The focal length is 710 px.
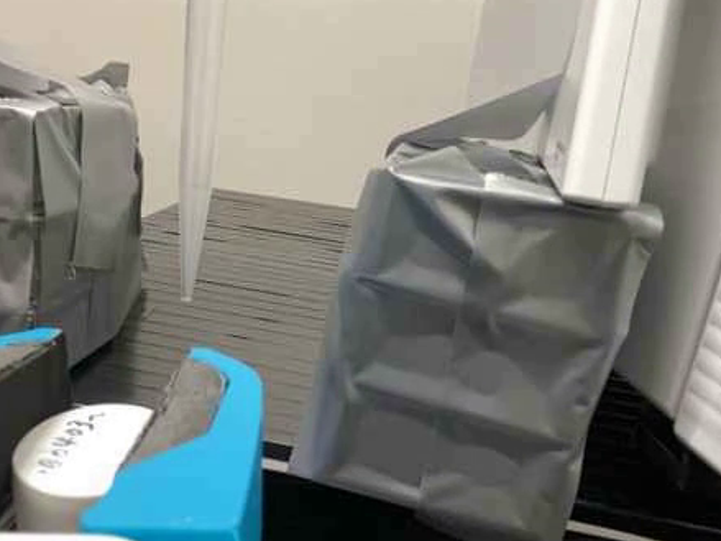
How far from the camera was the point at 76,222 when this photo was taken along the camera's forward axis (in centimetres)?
28.9

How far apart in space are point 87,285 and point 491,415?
182 mm

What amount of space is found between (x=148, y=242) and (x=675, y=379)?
0.403m

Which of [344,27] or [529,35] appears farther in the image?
[344,27]

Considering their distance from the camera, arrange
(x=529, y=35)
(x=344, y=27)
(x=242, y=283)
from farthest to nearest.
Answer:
(x=344, y=27)
(x=242, y=283)
(x=529, y=35)

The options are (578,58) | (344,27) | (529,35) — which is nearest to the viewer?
(578,58)

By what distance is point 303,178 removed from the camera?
77.2 centimetres

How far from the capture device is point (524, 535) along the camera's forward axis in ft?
0.786

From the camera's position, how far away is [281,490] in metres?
0.283

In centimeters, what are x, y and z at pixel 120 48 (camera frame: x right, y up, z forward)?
(-25.4, 23.4, 76.3)

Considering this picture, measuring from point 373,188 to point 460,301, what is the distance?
0.144 ft

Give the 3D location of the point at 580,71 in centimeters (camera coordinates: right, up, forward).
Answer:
(6.1, 5.5, 20.8)

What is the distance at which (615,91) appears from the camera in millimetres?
199

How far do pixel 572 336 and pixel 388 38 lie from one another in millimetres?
563

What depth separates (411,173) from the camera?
21.4 cm

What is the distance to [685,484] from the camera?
240 mm

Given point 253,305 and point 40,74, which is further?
point 253,305

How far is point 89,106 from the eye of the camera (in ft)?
0.982

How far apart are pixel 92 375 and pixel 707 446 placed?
0.787 feet

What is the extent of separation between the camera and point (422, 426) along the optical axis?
0.771 feet

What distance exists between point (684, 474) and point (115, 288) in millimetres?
248

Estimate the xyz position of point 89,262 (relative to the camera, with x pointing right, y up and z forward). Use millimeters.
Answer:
(-115, 3, 300)

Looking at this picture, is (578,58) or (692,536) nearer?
(578,58)
